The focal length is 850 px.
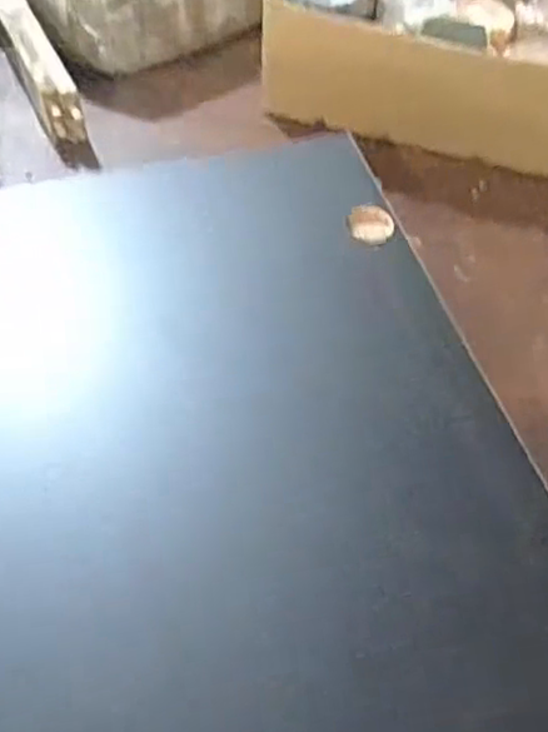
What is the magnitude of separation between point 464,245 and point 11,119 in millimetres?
431

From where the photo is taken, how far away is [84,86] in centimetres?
81.4

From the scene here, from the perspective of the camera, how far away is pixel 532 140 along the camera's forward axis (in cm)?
75.1

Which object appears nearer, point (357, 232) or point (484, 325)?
point (357, 232)

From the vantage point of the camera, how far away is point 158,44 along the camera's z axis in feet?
2.694

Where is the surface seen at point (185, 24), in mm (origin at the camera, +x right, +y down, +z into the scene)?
(-87, -336, 824)

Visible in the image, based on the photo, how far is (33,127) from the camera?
0.784 m

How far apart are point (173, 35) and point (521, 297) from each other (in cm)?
42.8

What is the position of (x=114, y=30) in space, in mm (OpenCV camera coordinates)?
(-148, -312, 784)

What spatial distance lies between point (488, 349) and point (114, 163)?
1.225ft

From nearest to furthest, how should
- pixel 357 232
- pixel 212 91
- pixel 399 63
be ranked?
pixel 357 232 < pixel 399 63 < pixel 212 91

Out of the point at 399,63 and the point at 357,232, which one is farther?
the point at 399,63

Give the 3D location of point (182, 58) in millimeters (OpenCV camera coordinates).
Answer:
(-92, -311, 846)

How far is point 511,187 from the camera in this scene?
76.1 cm

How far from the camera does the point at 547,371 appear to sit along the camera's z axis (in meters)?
0.650

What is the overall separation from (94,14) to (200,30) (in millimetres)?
117

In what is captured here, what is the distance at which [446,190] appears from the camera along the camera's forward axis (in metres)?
0.745

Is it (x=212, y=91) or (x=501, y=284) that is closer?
(x=501, y=284)

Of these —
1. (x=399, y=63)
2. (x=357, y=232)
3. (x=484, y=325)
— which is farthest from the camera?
(x=399, y=63)

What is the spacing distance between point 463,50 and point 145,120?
0.302m

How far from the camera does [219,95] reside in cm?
82.5

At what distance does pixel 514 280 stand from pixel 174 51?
16.21 inches

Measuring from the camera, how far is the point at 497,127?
754 millimetres
